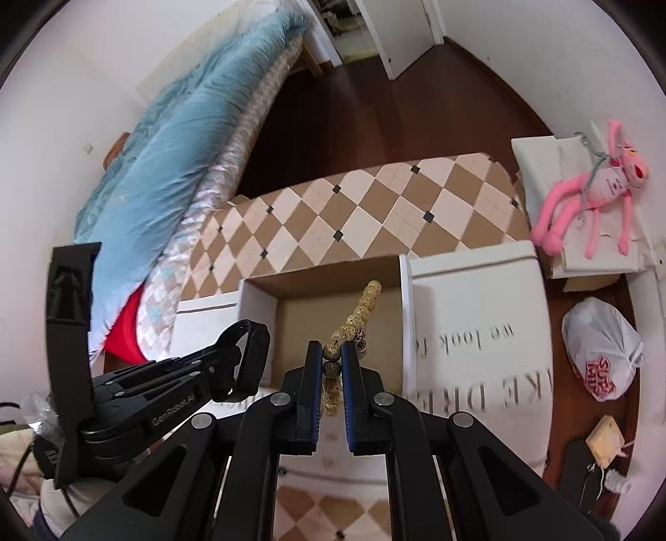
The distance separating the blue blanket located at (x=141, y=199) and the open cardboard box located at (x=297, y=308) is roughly 41.6 centimetres.
